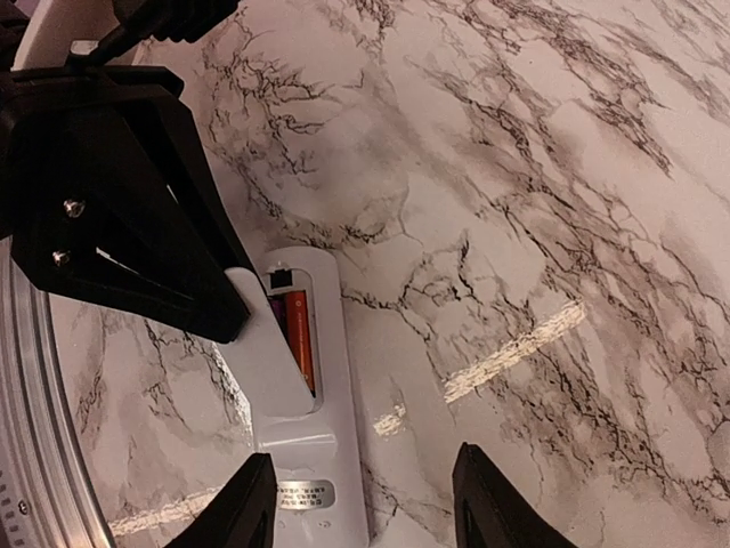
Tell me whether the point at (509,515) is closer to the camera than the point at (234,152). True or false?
true
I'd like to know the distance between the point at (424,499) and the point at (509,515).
about 10.1 cm
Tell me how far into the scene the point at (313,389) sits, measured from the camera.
about 15.3 cm
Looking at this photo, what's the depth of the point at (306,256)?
about 17.4 cm
